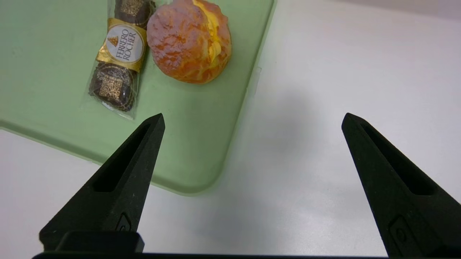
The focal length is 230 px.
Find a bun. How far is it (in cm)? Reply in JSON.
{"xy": [189, 40], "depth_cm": 18.8}
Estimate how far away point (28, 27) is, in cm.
27.9
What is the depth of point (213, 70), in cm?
21.7
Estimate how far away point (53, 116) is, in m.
0.260
